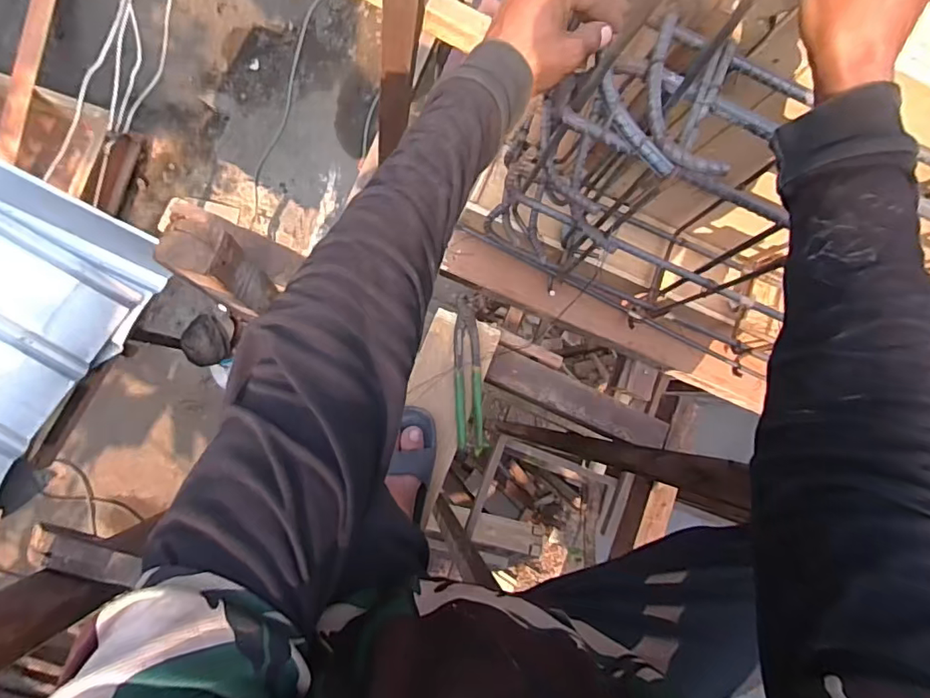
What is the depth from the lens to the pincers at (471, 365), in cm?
74.4
